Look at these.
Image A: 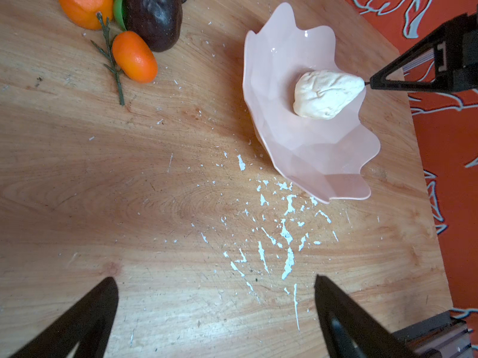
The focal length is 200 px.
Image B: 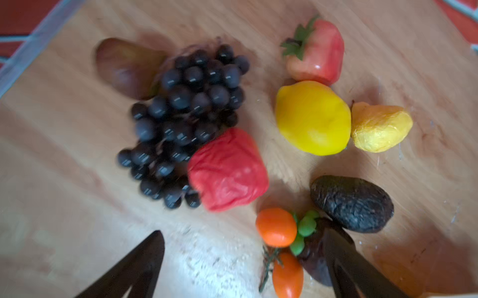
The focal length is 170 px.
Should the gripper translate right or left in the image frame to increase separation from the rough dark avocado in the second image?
left

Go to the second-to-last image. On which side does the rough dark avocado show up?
left

